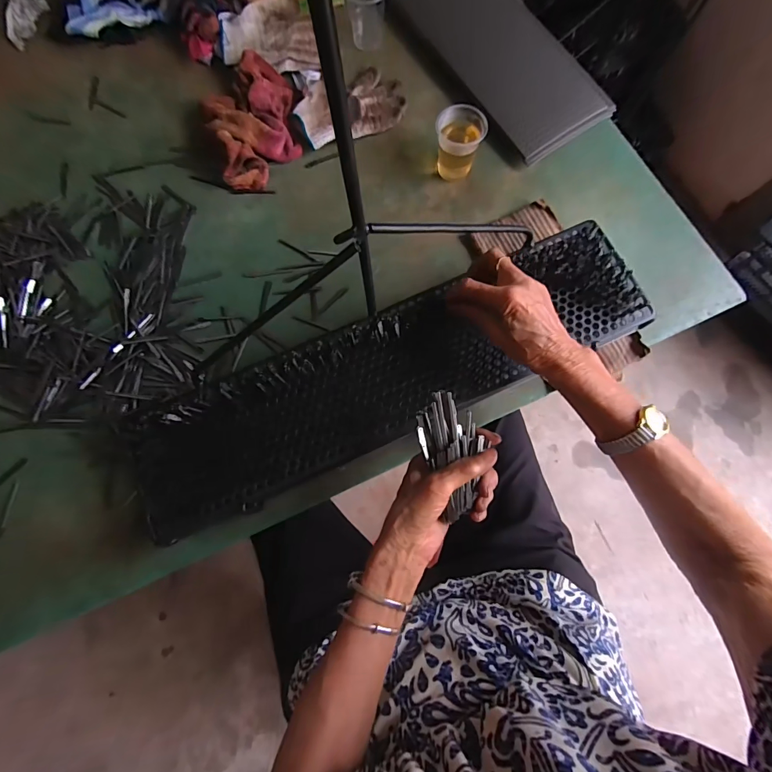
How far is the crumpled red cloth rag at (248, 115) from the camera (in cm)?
57.0
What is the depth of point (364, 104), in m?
0.578
